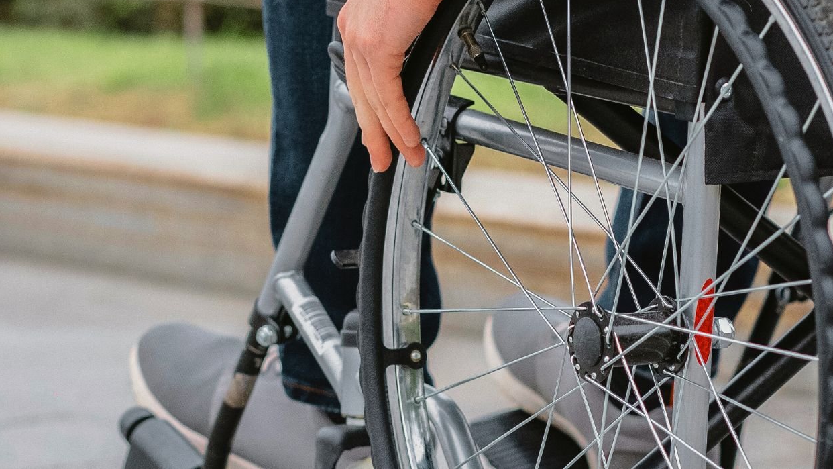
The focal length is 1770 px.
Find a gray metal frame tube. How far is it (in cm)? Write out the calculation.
Position in the image: (314, 192)
Endpoints: (265, 315), (348, 88)
Size in the image = √((348 - 265)² + (315 - 88)²) = 242 px
Actual size ≈ 18.0 cm
Depth = focal length · actual size / size in the image = 1770 · 18.0 / 242 = 131.7 cm
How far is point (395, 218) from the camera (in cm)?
116.4
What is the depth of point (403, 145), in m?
1.12
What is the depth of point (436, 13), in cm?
108.5
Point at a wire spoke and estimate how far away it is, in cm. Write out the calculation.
Position in the image: (543, 160)
Endpoints: (485, 13), (594, 302)
Size in the image = √((594 - 485)² + (302 - 13)²) = 309 px
Actual size ≈ 19.1 cm
Depth = focal length · actual size / size in the image = 1770 · 19.1 / 309 = 109.4 cm
